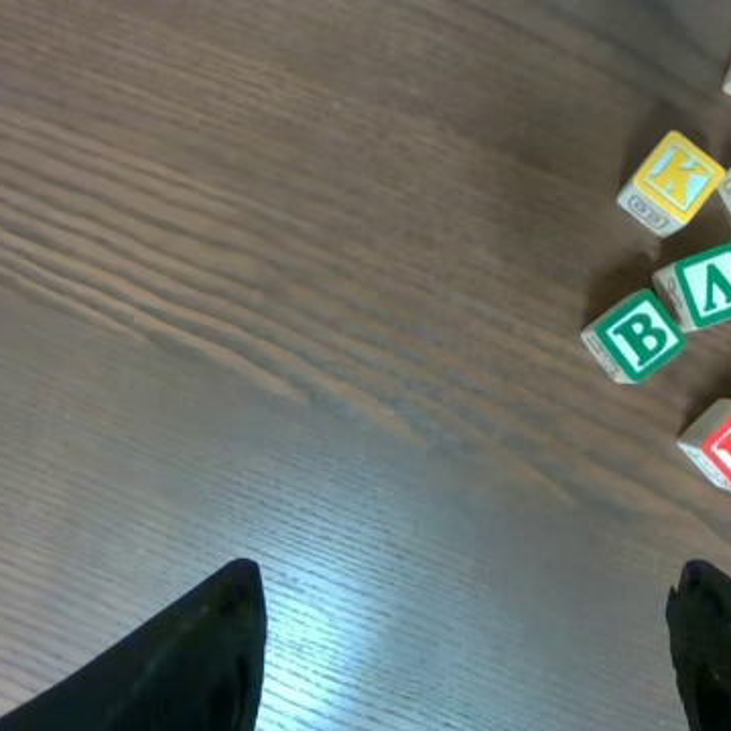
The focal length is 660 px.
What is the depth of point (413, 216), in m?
0.308
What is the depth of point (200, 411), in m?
0.304
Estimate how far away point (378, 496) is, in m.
0.305
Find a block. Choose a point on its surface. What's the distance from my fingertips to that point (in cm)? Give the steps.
Where the fingertips would meet: at (457, 599), depth ~ 9.5 cm
Block: at (673, 183), depth ~ 28.0 cm
Forward = object depth - fingertip depth = 28.0 - 9.5 = 18.5 cm
Right of the fingertips ~ 9.0 cm
Down from the fingertips ~ -11.1 cm
Straight-line distance = sqrt(forward**2 + right**2 + down**2) = sqrt(18.5**2 + 9.0**2 + (-11.1)**2) = 23.4 cm
